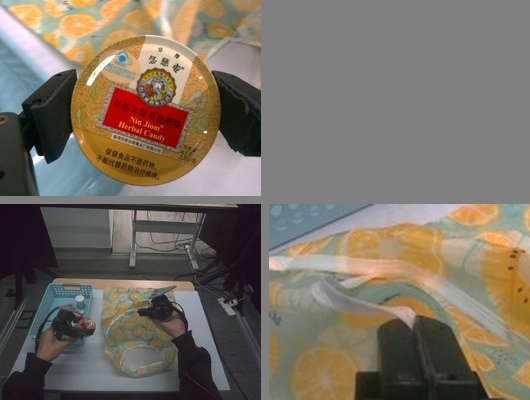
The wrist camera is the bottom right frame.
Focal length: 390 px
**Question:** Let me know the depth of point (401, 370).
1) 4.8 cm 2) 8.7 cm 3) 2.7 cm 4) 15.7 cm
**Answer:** 2

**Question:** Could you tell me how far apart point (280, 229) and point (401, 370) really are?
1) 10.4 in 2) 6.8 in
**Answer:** 1

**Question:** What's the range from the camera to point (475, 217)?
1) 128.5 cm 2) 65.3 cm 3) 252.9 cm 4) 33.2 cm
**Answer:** 4

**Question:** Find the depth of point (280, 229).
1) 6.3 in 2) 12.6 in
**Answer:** 2

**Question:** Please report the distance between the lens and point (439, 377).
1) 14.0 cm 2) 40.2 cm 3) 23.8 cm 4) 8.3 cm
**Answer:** 4

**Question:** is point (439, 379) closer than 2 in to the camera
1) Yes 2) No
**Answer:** 2

